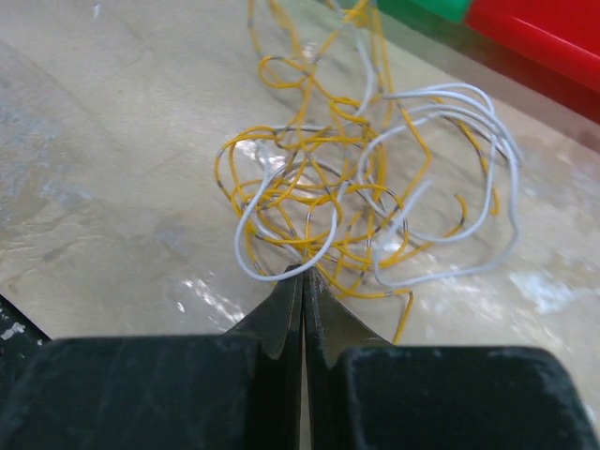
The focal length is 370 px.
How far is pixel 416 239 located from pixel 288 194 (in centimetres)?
5.9

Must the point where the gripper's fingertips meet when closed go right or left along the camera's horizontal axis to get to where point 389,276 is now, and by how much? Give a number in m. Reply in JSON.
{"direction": "right", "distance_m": 0.036}

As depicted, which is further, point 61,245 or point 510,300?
point 61,245

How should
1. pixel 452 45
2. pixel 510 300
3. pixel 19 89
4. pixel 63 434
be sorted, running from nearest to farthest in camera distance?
pixel 63 434, pixel 510 300, pixel 452 45, pixel 19 89

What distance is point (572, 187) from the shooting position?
6.06 inches

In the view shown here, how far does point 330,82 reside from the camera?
17.5 centimetres

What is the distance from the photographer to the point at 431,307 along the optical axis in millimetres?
152

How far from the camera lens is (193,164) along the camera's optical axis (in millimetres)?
175

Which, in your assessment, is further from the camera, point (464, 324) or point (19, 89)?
point (19, 89)

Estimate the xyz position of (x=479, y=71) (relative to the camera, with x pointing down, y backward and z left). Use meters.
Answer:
(-0.073, -0.167, -0.079)

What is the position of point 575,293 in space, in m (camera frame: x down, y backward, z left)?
(0.025, -0.146, -0.108)

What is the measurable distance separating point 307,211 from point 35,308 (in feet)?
0.44

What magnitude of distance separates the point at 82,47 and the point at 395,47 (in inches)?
6.41

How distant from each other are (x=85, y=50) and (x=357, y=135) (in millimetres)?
152

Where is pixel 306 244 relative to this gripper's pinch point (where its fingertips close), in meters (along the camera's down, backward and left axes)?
(-0.012, -0.010, -0.001)

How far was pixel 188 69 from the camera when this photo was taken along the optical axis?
0.18 m

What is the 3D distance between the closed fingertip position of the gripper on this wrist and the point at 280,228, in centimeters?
2.6

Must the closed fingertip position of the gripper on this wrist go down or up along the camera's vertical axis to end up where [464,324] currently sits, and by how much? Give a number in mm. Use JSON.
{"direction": "down", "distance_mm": 20}

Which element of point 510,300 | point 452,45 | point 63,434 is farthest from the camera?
point 452,45

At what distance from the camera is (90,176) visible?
0.18 m

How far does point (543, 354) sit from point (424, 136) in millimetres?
146

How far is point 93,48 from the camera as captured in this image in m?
0.19

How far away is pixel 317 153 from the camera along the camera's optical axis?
0.554ft

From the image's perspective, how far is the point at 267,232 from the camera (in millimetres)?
162

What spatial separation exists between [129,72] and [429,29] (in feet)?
0.50

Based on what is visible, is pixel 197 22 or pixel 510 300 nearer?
pixel 510 300

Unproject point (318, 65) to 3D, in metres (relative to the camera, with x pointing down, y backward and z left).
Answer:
(-0.080, -0.177, -0.005)
